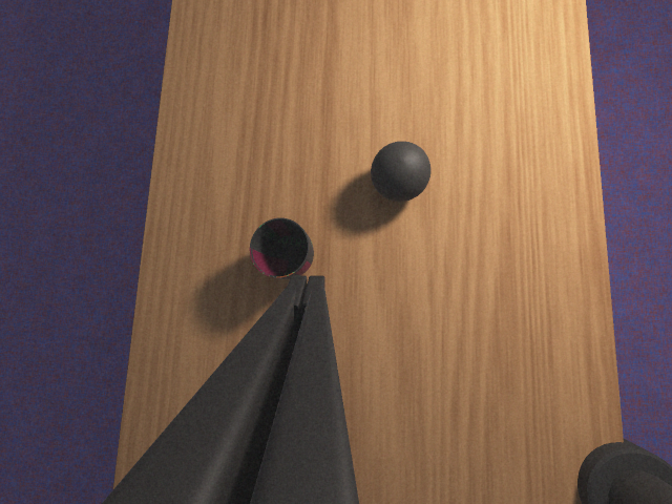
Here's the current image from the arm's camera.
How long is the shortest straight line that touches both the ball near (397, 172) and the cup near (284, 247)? 3.6 in
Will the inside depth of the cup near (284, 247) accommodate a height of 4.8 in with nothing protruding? No
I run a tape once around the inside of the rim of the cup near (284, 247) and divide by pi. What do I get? 2.4 in
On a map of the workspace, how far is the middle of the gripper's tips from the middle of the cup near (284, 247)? 3.7 in
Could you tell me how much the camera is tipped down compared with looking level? 79 degrees
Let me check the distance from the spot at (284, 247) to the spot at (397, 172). 6.3 in
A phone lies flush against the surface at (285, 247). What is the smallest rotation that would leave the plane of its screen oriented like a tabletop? 0 degrees
